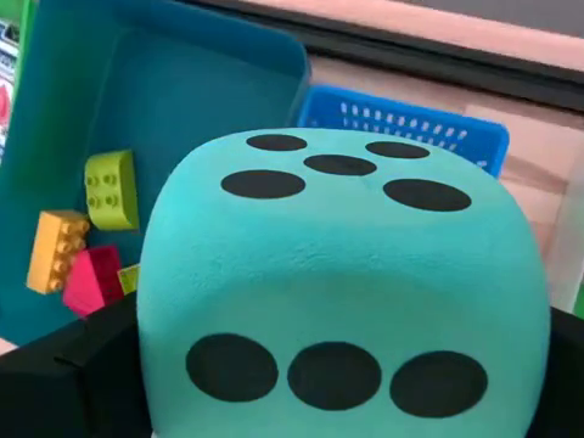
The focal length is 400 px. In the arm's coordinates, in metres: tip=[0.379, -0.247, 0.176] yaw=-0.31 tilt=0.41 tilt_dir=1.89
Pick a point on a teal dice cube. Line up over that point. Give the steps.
Teal dice cube: at (344, 302)
Where the gripper would land: (325, 287)
Gap right in the picture ≈ 0.010 m
Gap up in the picture ≈ 0.007 m (as if seen from straight overhead; perspective puts the point's pixel below the landing spot)
Picture right, in the arm's axes = (cos(yaw), sin(yaw)) = (cos(-0.31), sin(-0.31)) = (0.952, -0.305)
Picture up, in the arm's axes = (-sin(yaw), cos(yaw)) = (0.305, 0.952)
Move = gap right * picture right + gap up * picture up = 0.010 * (0.952, -0.305) + 0.007 * (0.305, 0.952) = (0.012, 0.004) m
Target = tip + move = (0.379, -0.247) + (0.012, 0.004) = (0.391, -0.243) m
Length of the move = sqrt(0.012^2 + 0.004^2) = 0.013 m
Lined up before moving (within 0.02 m)? 0.013 < 0.02, so yes
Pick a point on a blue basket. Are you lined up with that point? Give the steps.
Blue basket: at (340, 108)
Where the gripper would land: (325, 287)
Gap right in the picture ≈ -0.014 m (as if seen from straight overhead; perspective puts the point's pixel right of the landing spot)
Gap up in the picture ≈ 0.083 m
Picture right, in the arm's axes = (cos(yaw), sin(yaw)) = (cos(-0.31), sin(-0.31)) = (0.952, -0.305)
Picture up, in the arm's axes = (-sin(yaw), cos(yaw)) = (0.305, 0.952)
Move = gap right * picture right + gap up * picture up = -0.014 * (0.952, -0.305) + 0.083 * (0.305, 0.952) = (0.012, 0.083) m
Target = tip + move = (0.379, -0.247) + (0.012, 0.083) = (0.391, -0.164) m
Length of the move = sqrt(0.012^2 + 0.083^2) = 0.084 m
Lined up (within 0.02 m)? 0.084 >= 0.02, so no
